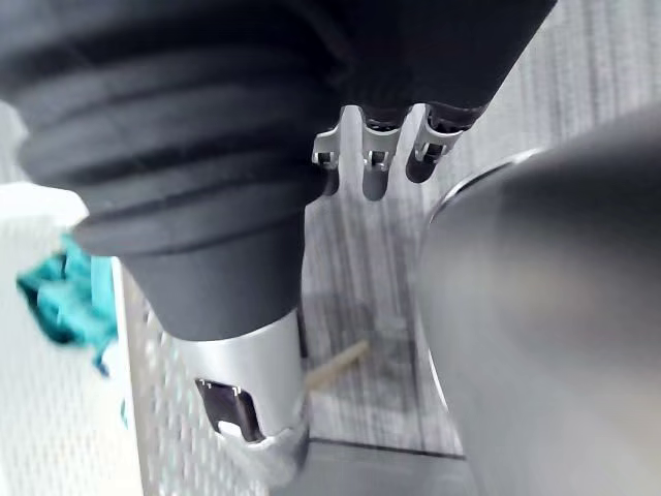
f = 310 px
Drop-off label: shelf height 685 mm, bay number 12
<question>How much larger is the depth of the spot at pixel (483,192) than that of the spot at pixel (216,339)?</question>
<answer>53 millimeters</answer>
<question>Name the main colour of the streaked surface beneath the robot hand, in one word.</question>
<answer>Grey</answer>
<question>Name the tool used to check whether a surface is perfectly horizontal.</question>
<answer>A spirit level</answer>
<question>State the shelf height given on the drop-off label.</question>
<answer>685 mm</answer>
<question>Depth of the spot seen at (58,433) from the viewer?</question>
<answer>363 millimeters</answer>
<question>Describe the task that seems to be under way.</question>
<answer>A robot hand seems to be reaching toward a large silvery object, perhaps to grasp it.</answer>
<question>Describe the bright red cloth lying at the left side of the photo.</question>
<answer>The cloth-like item at the left is teal, not bright red.</answer>
